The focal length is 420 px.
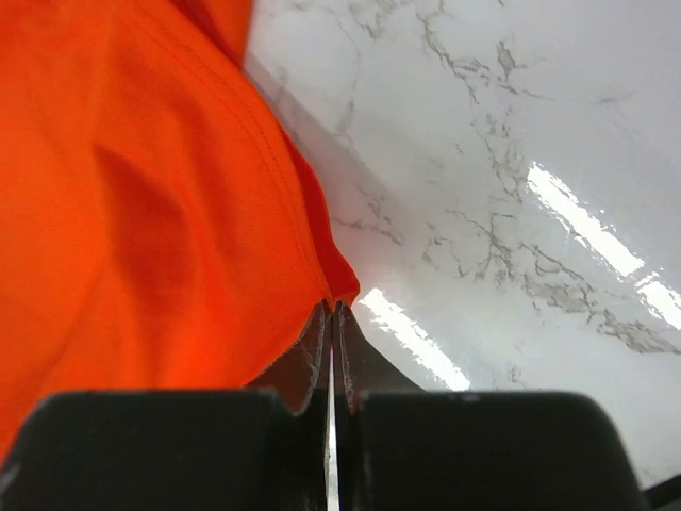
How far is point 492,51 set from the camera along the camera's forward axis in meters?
0.156

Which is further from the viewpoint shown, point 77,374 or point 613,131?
point 77,374

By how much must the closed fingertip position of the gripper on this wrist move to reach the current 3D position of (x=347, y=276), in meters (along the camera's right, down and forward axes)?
(0.006, -0.012, 0.045)

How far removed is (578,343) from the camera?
170 millimetres

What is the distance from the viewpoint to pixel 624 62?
14.3 centimetres

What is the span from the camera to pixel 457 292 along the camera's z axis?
0.595ft

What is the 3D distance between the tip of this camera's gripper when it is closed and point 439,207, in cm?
6.6

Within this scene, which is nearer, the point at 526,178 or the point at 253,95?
the point at 526,178

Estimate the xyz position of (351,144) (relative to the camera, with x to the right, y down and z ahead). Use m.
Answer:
(0.006, -0.049, 0.181)

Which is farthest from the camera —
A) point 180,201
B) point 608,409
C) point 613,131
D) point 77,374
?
point 77,374

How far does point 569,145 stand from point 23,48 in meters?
0.265

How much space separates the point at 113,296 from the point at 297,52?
163mm

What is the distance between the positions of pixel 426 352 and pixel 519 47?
0.131 meters

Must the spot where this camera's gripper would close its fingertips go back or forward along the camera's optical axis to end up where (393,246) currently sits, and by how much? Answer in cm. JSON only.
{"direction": "forward", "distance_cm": 3.7}

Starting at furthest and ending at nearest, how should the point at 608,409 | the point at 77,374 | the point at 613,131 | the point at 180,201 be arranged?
the point at 77,374 → the point at 180,201 → the point at 608,409 → the point at 613,131

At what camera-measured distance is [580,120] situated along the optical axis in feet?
0.498

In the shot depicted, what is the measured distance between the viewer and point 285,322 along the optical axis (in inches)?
8.31

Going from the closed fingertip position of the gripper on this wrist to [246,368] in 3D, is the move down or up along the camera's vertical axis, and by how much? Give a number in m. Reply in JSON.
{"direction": "down", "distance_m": 0.040}

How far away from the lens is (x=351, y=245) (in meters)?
0.192

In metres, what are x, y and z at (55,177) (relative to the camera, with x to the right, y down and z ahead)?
(-0.158, -0.044, 0.230)

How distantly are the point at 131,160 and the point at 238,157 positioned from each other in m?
0.060

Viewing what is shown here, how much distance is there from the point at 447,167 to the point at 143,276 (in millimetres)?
165

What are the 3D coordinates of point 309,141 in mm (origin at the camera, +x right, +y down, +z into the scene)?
(-13, -52, 187)

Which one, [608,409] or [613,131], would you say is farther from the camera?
[608,409]

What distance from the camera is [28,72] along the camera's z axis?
0.713 ft

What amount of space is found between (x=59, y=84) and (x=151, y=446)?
0.248 m

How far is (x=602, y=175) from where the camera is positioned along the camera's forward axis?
0.154 m
